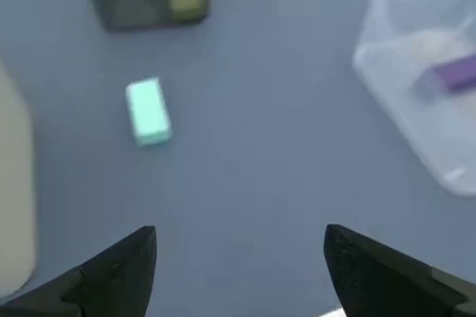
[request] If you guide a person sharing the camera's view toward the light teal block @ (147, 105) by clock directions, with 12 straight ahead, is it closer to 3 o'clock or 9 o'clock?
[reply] 9 o'clock.
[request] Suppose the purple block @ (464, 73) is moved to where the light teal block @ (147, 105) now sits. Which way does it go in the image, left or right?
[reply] Left.
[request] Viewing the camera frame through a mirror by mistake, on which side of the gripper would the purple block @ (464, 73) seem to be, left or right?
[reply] Left.
